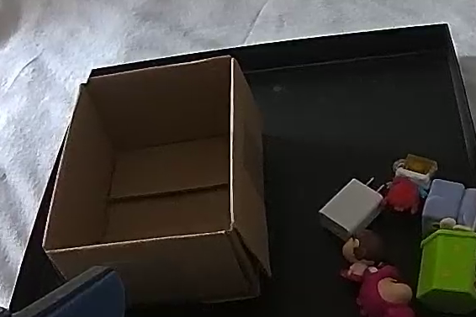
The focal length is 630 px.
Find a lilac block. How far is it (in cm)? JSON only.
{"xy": [452, 203], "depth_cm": 46.2}
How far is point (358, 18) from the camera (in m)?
0.719
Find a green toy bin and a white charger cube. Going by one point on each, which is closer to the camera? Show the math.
Green toy bin: at (452, 269), depth ≈ 41.9 cm
White charger cube: at (349, 211), depth ≈ 49.7 cm
Depths: 41.9 < 49.7
Answer: green toy bin
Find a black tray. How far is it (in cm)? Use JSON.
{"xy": [373, 55], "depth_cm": 64.0}
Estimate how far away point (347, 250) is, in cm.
46.4
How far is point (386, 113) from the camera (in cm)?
58.9
